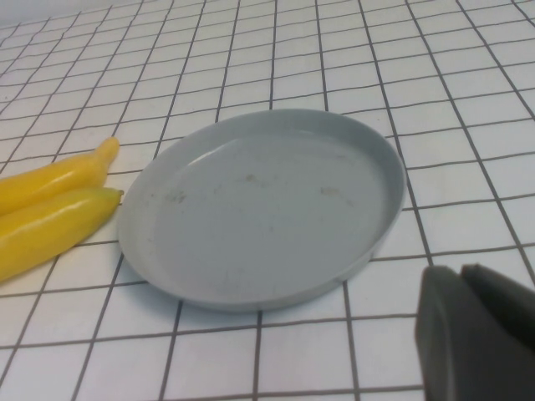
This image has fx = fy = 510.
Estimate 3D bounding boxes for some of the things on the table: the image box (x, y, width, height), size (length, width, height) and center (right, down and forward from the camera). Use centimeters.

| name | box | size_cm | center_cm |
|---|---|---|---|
| gray plate | [119, 109, 286, 203] | [18.6, 18.4, 1.6] | [-0.4, -0.2, 35.6] |

